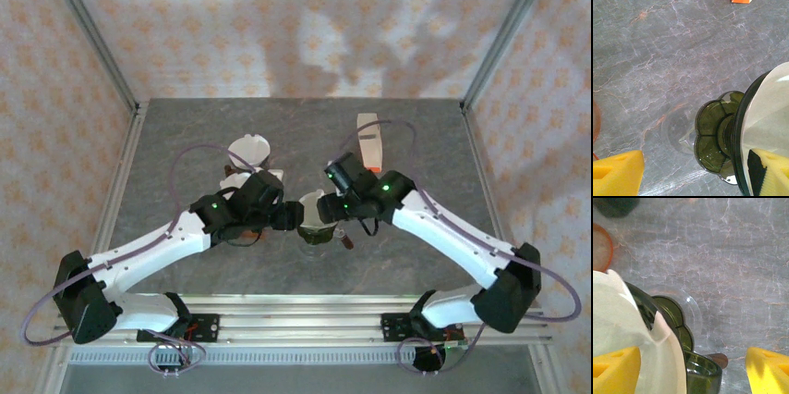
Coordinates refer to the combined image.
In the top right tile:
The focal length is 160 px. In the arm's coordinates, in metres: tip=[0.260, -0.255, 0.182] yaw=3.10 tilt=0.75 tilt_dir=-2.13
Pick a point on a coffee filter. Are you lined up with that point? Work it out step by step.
Coffee filter: pixel (777, 102)
Spot straight below the gripper: (650, 139)
Offset right in the picture ≈ 0.066 m
Offset up in the picture ≈ 0.036 m
Picture right, in the arm's axes = (cos(yaw), sin(yaw)) = (cos(3.10), sin(3.10)) = (-0.999, 0.042)
Picture up, in the arm's axes = (-sin(yaw), cos(yaw)) = (-0.042, -0.999)
Move = offset right × picture right + offset up × picture up = 0.066 × (-0.999, 0.042) + 0.036 × (-0.042, -0.999) = (-0.067, -0.033) m
Goal = tip + move = (0.260, -0.255) + (-0.067, -0.033) = (0.193, -0.288) m
Length of the move = √((-0.067)² + (-0.033)²) = 0.075 m
Lined up (within 0.02 m)? 0.075 ≥ 0.02, so no
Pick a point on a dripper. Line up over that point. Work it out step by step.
Dripper: pixel (714, 135)
Spot straight below the gripper: (650, 139)
Offset right in the picture ≈ 0.043 m
Offset up in the picture ≈ 0.011 m
Picture right, in the arm's axes = (cos(yaw), sin(yaw)) = (cos(3.10), sin(3.10)) = (-0.999, 0.042)
Picture up, in the arm's axes = (-sin(yaw), cos(yaw)) = (-0.042, -0.999)
Move = offset right × picture right + offset up × picture up = 0.043 × (-0.999, 0.042) + 0.011 × (-0.042, -0.999) = (-0.043, -0.009) m
Goal = tip + move = (0.260, -0.255) + (-0.043, -0.009) = (0.217, -0.264) m
Length of the move = √((-0.043)² + (-0.009)²) = 0.044 m
Already lined up (within 0.02 m)? 0.044 ≥ 0.02, so no
